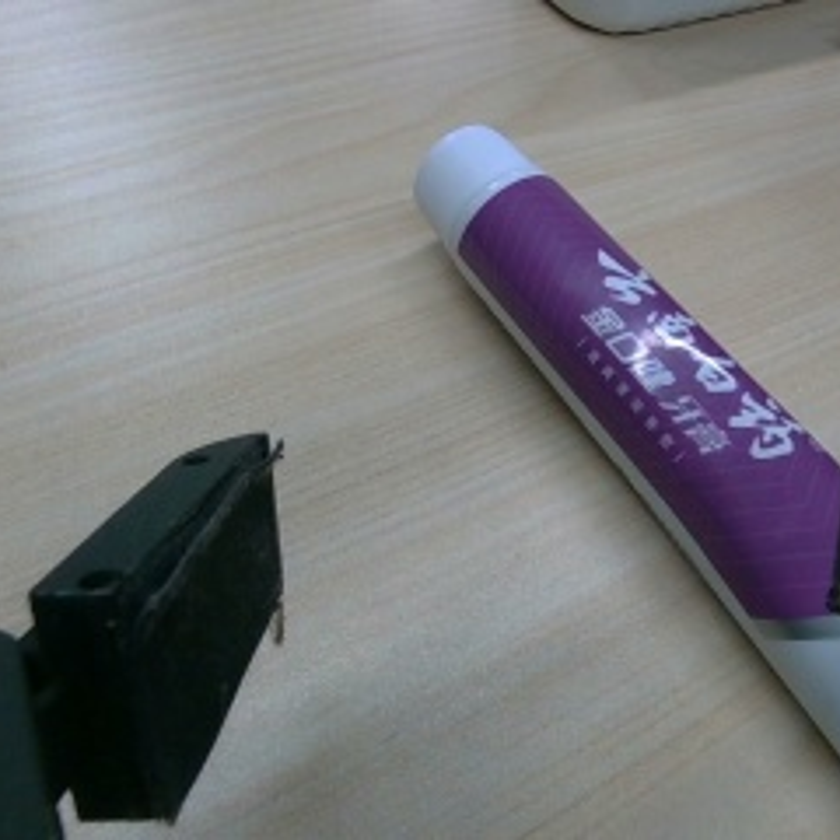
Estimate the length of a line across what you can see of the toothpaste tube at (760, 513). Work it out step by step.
True size: about 3.2 cm
Opposite edges: (700, 571), (827, 451)
Size in pixels = sqrt((827 - 700)^2 + (571 - 451)^2) = 175 px
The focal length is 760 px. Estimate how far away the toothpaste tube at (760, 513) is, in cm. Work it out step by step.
Distance = focal length * true size / size in pixels = 760 * 3.2 / 175 = 13.9 cm
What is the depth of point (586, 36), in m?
0.268
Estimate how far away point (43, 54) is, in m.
0.224
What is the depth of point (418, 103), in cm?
23.1
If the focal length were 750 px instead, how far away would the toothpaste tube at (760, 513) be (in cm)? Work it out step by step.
Distance = focal length * true size / size in pixels = 750 * 3.2 / 175 = 13.7 cm
